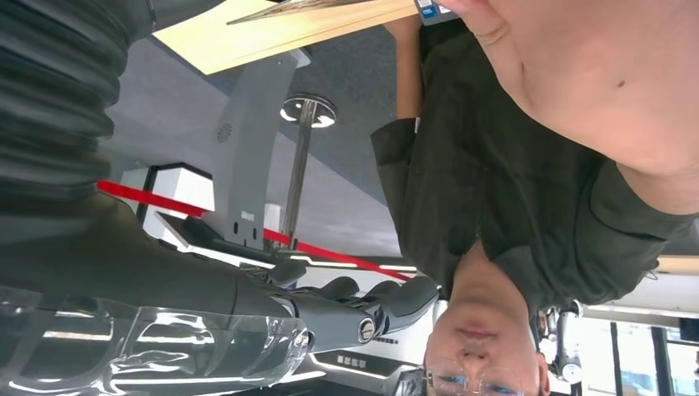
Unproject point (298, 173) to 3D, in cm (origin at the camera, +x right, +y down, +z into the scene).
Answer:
(-29.4, -17.0, 209.5)

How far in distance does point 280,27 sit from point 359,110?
5.611 feet

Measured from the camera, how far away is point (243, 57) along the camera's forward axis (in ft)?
2.115

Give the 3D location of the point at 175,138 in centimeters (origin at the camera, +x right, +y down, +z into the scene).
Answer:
(-135.8, -50.3, 276.2)

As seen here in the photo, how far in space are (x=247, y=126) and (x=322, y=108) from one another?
0.817 meters

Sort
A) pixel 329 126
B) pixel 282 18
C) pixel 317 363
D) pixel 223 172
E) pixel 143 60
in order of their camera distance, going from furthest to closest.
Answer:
pixel 317 363, pixel 329 126, pixel 143 60, pixel 223 172, pixel 282 18

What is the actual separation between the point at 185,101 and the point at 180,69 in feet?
1.089

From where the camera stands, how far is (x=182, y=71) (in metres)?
1.975

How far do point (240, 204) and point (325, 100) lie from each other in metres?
1.025

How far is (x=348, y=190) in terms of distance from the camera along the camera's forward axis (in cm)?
369.6

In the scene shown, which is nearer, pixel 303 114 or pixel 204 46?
pixel 204 46

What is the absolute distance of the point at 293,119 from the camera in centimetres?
232.8

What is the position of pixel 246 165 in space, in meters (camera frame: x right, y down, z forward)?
(-0.421, -0.153, 1.465)

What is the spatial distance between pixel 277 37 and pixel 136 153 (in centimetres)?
306.0

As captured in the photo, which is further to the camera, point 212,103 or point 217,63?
point 212,103

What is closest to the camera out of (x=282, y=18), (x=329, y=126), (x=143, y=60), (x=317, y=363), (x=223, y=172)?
(x=282, y=18)

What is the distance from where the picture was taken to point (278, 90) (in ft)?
5.471

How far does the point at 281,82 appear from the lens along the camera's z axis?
1.698m

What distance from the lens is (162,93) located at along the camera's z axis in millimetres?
2199

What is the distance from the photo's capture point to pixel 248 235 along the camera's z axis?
140.1 centimetres

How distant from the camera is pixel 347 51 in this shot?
5.745 ft

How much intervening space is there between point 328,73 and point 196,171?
200.4 cm

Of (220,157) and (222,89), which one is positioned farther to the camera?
(222,89)
